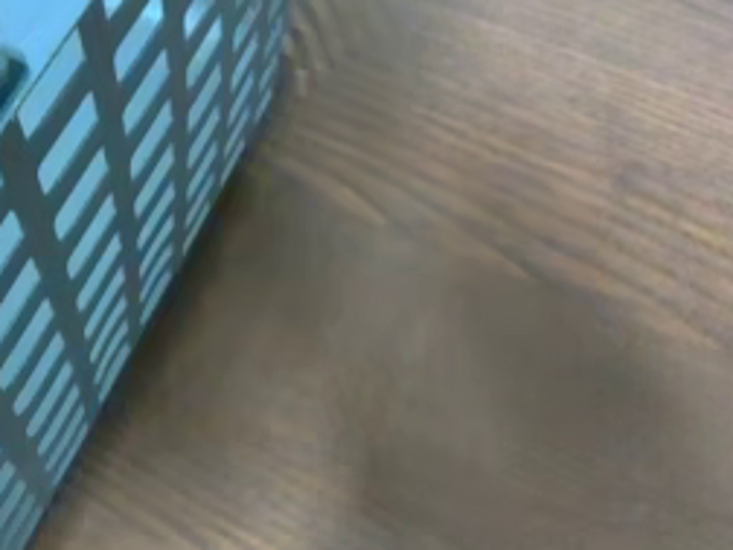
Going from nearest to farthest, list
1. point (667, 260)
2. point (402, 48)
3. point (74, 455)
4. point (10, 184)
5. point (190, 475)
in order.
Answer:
point (10, 184) < point (74, 455) < point (190, 475) < point (667, 260) < point (402, 48)

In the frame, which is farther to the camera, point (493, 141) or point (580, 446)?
point (493, 141)

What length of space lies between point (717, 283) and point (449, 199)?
126mm

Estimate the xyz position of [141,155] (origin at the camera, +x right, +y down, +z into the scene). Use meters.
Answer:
(-0.064, -0.033, 0.261)

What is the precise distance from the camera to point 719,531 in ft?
1.324

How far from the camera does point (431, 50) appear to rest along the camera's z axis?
50.8 centimetres

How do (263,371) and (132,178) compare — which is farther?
(263,371)

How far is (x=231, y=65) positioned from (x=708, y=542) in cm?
26.9

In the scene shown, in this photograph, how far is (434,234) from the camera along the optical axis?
45.7 centimetres

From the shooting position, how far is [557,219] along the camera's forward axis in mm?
466

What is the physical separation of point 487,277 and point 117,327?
0.185m

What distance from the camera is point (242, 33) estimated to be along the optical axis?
320 millimetres

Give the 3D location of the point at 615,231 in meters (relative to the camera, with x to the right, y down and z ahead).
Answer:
(0.114, -0.020, 0.466)

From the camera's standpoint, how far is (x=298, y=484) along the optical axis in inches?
15.56

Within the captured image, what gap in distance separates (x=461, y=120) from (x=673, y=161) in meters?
0.104

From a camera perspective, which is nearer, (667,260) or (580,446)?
(580,446)

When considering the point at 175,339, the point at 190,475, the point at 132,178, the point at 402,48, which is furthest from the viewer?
the point at 402,48

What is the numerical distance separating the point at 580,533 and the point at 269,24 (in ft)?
0.785

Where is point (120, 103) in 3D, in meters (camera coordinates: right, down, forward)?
(-0.059, -0.041, 0.220)

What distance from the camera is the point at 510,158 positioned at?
0.480 metres

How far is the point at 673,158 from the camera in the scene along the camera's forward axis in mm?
488

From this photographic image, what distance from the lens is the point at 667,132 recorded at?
0.494 metres
